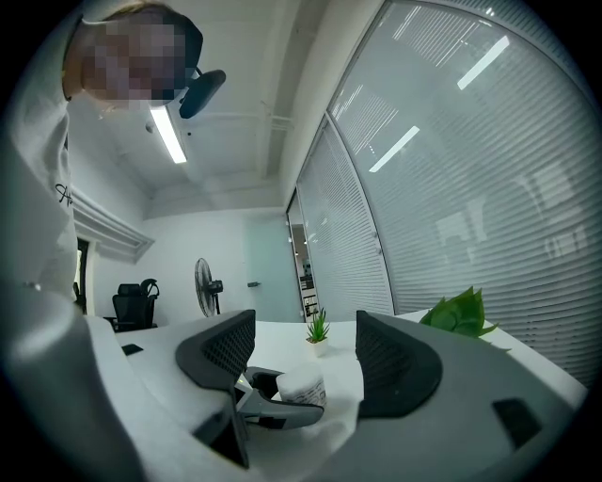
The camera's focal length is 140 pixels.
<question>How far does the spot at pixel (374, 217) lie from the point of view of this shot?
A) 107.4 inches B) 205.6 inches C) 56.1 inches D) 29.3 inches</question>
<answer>D</answer>
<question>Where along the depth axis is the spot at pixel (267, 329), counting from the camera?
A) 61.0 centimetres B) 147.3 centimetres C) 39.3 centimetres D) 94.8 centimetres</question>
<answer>A</answer>
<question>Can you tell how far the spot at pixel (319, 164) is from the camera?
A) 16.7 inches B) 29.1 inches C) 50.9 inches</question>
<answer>C</answer>
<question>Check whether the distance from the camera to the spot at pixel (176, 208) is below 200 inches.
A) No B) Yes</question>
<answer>B</answer>
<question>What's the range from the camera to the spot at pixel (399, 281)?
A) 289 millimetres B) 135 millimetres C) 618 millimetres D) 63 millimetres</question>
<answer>C</answer>
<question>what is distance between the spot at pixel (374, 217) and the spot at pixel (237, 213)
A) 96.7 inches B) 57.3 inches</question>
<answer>A</answer>
